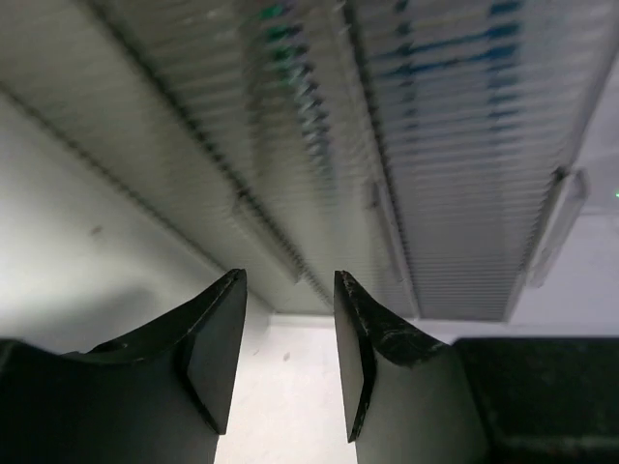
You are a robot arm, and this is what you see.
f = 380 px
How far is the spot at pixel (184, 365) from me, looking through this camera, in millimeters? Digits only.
72
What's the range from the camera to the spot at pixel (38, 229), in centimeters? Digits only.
12.7
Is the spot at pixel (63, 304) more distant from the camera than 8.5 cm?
Yes.
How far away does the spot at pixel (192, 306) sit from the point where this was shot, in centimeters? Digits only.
10.2
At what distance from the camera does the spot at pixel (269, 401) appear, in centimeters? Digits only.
28.4
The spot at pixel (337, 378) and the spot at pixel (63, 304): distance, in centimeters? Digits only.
37.4
